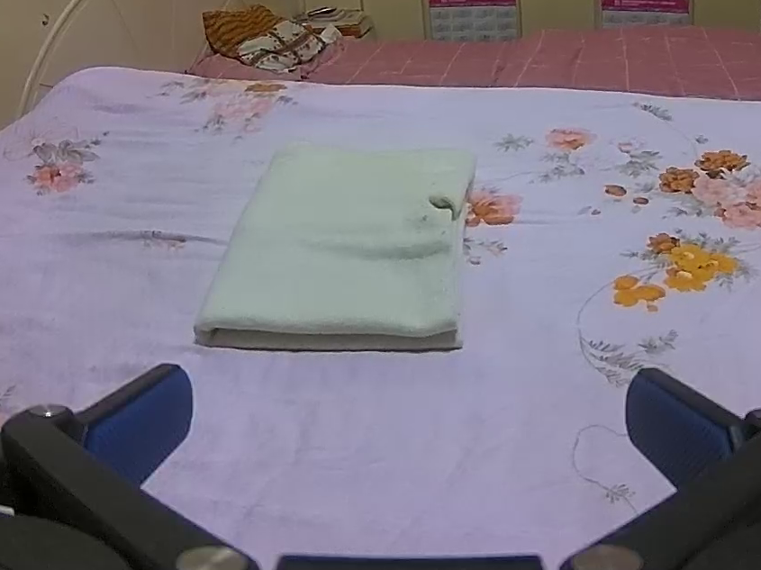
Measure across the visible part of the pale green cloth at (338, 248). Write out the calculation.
Actual span: about 18.1 cm
Edges: (229, 244), (461, 253)
Span in pixels = sqrt((461 - 229)^2 + (253 - 244)^2) = 232 px
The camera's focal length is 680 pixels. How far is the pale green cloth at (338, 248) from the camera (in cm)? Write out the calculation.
Distance = focal length * actual span / span in pixels = 680 * 18.1 / 232 = 53.1 cm
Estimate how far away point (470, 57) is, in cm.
216.4
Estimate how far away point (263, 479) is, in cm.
34.1
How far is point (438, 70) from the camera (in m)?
2.056
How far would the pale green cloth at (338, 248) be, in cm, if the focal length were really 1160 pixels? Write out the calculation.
Distance = focal length * actual span / span in pixels = 1160 * 18.1 / 232 = 90.5 cm
